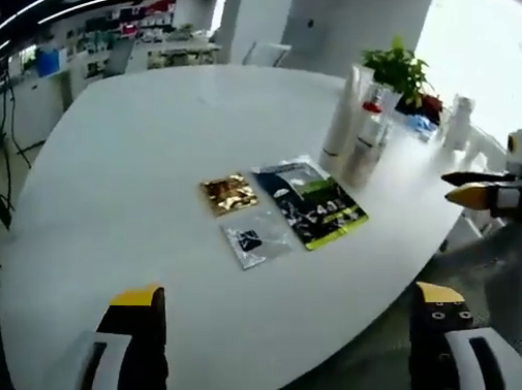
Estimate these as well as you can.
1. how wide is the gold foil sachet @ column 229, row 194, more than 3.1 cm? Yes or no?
Yes.
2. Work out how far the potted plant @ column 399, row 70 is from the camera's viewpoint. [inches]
Roughly 31.6 in.
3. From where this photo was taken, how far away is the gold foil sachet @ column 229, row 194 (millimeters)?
It's roughly 284 mm from the lens.
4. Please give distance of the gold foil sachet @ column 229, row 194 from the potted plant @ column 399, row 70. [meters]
I get 1.007 m.
